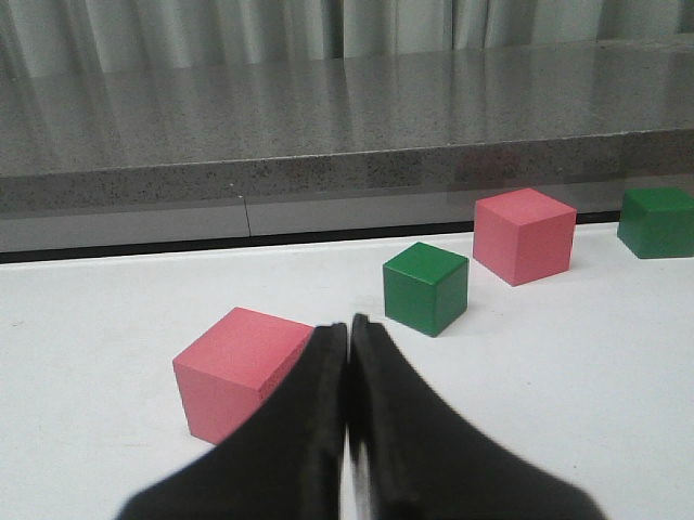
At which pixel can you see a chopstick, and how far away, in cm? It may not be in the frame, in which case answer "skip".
skip

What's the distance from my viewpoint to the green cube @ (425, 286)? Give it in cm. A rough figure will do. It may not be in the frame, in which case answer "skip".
about 38 centimetres

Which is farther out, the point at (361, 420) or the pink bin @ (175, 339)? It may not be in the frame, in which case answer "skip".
skip

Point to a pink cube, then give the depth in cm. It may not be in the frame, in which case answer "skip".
(233, 369), 29 centimetres

